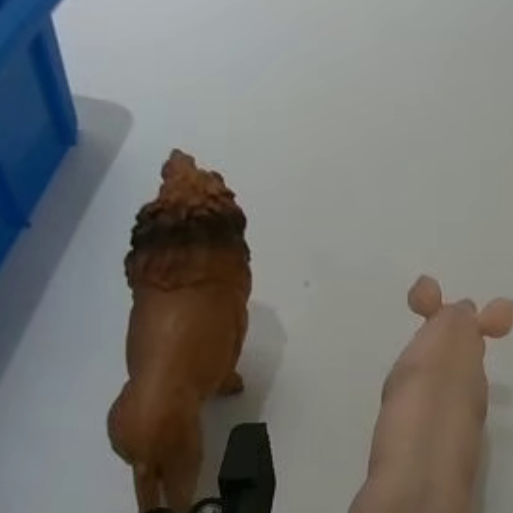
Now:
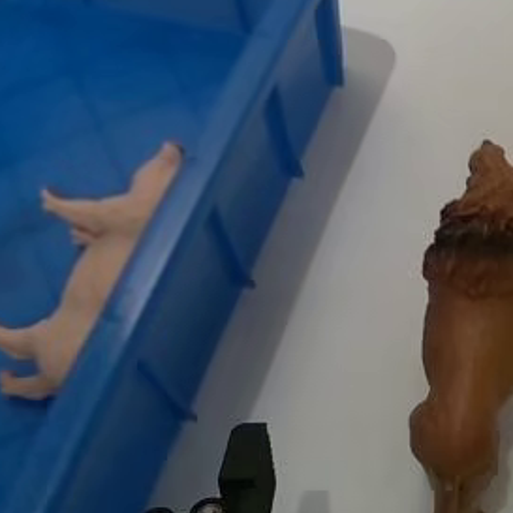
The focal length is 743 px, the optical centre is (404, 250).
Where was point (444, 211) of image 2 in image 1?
[139, 216]
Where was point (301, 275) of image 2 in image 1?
[25, 319]
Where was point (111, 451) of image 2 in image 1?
out of view
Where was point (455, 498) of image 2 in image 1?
[153, 483]
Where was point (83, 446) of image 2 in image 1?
out of view
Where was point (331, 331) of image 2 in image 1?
[55, 368]
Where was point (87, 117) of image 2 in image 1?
out of view
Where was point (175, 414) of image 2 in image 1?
out of view
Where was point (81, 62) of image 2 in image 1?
out of view
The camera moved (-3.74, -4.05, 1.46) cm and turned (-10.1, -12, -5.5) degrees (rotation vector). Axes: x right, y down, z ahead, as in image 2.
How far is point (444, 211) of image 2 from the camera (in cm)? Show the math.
In image 1: (139, 216)
Lens distortion: small
Corrected for the turn = (139, 216) rotated by (10.1, 12, 5.5) degrees = (311, 70)
Parallax in y = 70 - 211 = -141 px
Pixels from centre = 70 - 250 = -180 px
Depth = (focal length * move down - pixels from centre * move ahead) / parallax = (743 * (-4.05) - (-180) * 1.46) / (-141) = (-3009.15 - (-262.8)) / (-141) = -2746.35 / (-141) = 19.5 cm
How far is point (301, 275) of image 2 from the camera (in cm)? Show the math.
In image 1: (25, 319)
Lens distortion: small
Corrected for the turn = (25, 319) rotated by (10.1, 12, 5.5) degrees = (205, 160)
Parallax in y = 160 - 275 = -115 px
Pixels from centre = 160 - 250 = -90 px
Depth = (focal length * move down - pixels from centre * move ahead) / parallax = (743 * (-4.05) - (-90) * 1.46) / (-115) = (-3009.15 - (-131.4)) / (-115) = -2877.75 / (-115) = 25.0 cm
